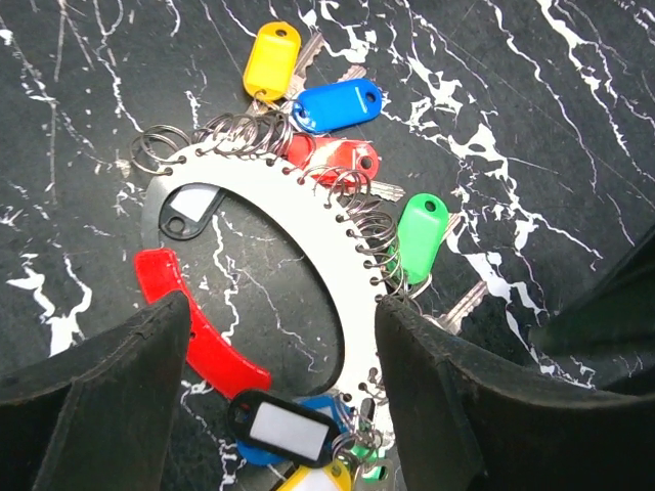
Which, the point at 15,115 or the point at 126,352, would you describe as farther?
the point at 15,115

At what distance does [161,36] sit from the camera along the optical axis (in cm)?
20.8

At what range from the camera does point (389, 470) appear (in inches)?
7.58

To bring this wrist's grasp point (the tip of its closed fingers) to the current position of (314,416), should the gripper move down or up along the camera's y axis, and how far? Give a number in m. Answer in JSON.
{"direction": "down", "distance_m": 0.051}

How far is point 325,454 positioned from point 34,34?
227 mm

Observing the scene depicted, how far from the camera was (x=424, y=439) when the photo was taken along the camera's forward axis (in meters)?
0.098

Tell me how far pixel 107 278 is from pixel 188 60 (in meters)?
0.111

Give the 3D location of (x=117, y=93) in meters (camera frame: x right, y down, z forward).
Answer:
(-0.097, -0.070, 0.196)

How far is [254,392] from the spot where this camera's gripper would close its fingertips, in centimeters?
5.3

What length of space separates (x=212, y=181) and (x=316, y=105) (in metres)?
0.064

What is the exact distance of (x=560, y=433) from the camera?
51 mm

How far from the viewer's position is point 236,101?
0.211 m

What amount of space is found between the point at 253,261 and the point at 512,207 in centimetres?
13.9

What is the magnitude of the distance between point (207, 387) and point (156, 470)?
7.3 cm

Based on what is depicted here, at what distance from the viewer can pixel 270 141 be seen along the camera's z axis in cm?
21.1

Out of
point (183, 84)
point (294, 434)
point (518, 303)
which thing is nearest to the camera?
point (294, 434)

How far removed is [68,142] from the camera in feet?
0.609

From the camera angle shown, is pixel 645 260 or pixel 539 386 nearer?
pixel 539 386

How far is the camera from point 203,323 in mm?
182

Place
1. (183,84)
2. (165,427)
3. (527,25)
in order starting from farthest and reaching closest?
(527,25), (183,84), (165,427)

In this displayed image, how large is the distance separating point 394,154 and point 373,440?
0.135 m

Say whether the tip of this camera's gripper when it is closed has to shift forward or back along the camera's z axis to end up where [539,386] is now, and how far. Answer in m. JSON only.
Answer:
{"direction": "back", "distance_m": 0.073}

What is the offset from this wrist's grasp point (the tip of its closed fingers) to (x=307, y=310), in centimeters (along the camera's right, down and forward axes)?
(0.7, 1.0, 5.1)

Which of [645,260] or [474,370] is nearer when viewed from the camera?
[474,370]

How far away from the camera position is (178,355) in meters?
0.130

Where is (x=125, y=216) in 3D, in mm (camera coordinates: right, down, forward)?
(-88, -13, 186)

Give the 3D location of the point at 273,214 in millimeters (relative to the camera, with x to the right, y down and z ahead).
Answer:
(-24, -14, 195)
